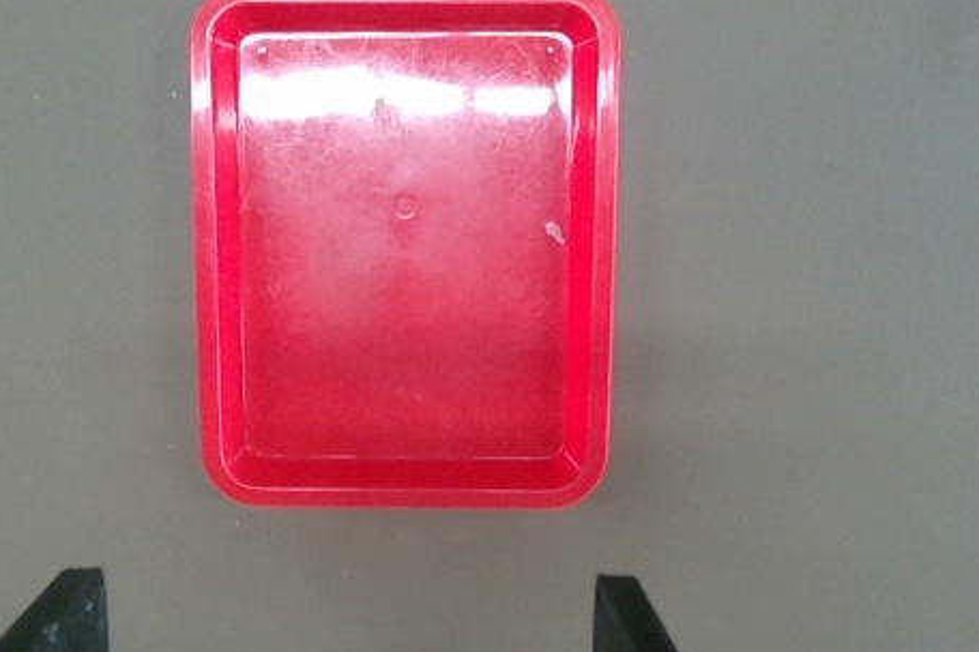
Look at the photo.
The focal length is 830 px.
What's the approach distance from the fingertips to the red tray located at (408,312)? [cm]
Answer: Close to 39.6 centimeters.
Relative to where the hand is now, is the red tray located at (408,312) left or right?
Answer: Right, as far as I can tell.
